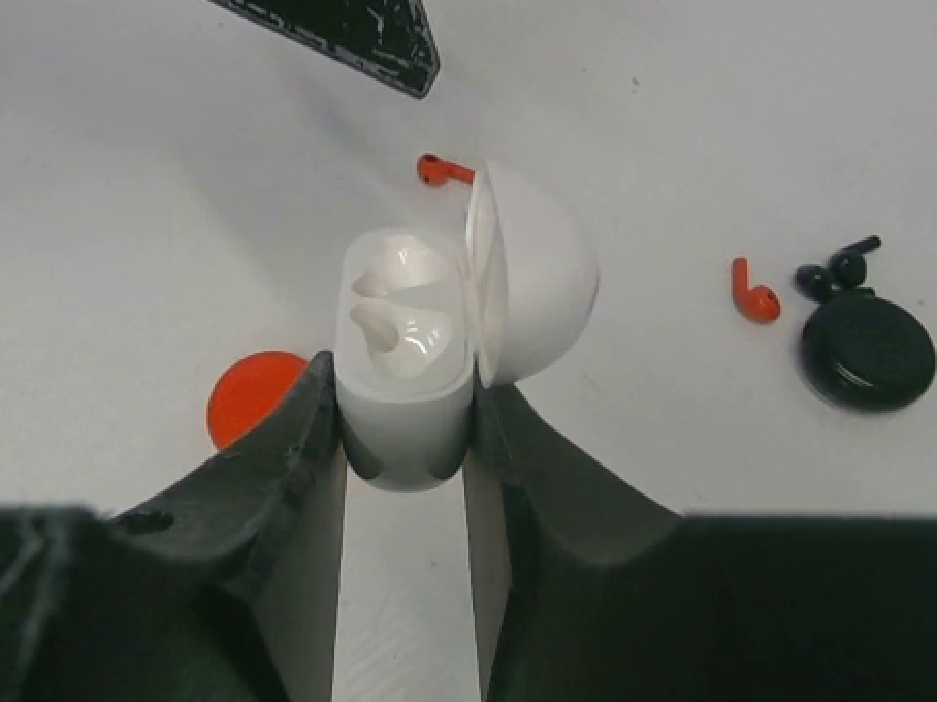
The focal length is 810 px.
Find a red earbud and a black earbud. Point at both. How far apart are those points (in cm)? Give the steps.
Red earbud: at (758, 302), depth ≈ 33.4 cm
Black earbud: at (841, 279), depth ≈ 34.2 cm
Offset across the image ≈ 4.0 cm
Depth offset = 34.2 - 33.4 = 0.8 cm
Straight-line distance = sqrt(offset across the image^2 + depth offset^2) = sqrt(4.0^2 + 0.8^2) = 4.1 cm
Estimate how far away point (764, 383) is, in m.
0.324
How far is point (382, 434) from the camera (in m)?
0.114
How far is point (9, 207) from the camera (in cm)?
39.7
